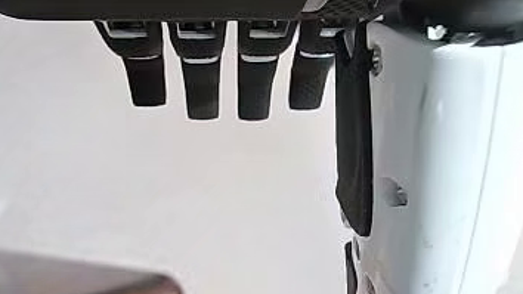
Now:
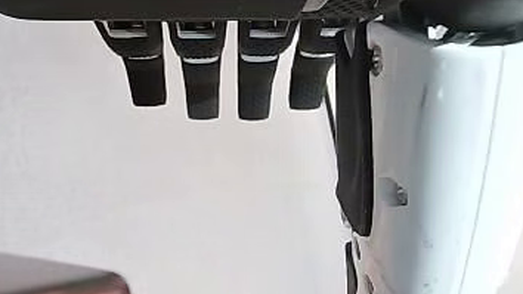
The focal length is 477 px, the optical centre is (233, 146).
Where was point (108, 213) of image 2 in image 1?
[140, 209]
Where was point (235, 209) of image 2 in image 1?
[262, 199]
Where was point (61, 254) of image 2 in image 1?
[97, 253]
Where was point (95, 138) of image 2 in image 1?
[123, 135]
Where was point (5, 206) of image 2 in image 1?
[41, 207]
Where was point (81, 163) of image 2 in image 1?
[112, 160]
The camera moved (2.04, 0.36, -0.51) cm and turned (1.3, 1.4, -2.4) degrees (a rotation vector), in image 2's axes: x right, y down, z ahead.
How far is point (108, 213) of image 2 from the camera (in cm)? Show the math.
Match in image 1: (140, 209)
Lens distortion: small
With the camera's turn undone = (140, 209) rotated by (-1.3, -1.4, 2.4) degrees = (125, 216)
Parallax in x = 125 - 108 = 17 px
Pixels from centre = 125 - 233 = -108 px
Depth = (focal length * move right - pixels from centre * move ahead) / parallax = (477 * 2.04 - (-108) * (-0.51)) / 17 = (973.08 - 55.08) / 17 = 918 / 17 = 54.0 cm
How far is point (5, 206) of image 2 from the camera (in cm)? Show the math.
Match in image 1: (41, 207)
Lens distortion: small
With the camera's turn undone = (41, 207) rotated by (-1.3, -1.4, 2.4) degrees = (24, 210)
Parallax in x = 24 - 5 = 19 px
Pixels from centre = 24 - 233 = -209 px
Depth = (focal length * move right - pixels from centre * move ahead) / parallax = (477 * 2.04 - (-209) * (-0.51)) / 19 = (973.08 - 106.59) / 19 = 866.49 / 19 = 45.6 cm
